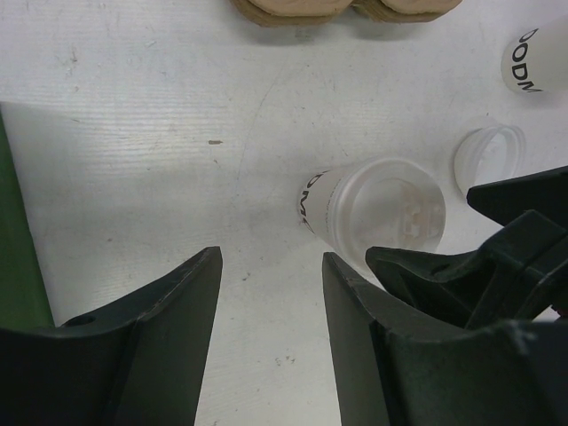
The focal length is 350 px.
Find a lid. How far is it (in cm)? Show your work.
Pixel: (490, 155)
Endpoints: (454, 170), (525, 141)
Apparent size = √((525 - 454)² + (170 - 141)²) = 77 px
Real size ≈ 9.0 cm
Depth = focal length · real size / apparent size = 350 · 9.0 / 77 = 40.9 cm
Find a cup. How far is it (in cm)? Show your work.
Pixel: (535, 59)
Endpoints: (534, 29), (534, 91)
Apparent size = 91 - 29 = 62 px
Real size ≈ 6.3 cm
Depth = focal length · real size / apparent size = 350 · 6.3 / 62 = 35.6 cm
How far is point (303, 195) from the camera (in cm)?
33.2
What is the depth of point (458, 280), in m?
0.12
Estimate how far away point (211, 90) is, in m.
0.30
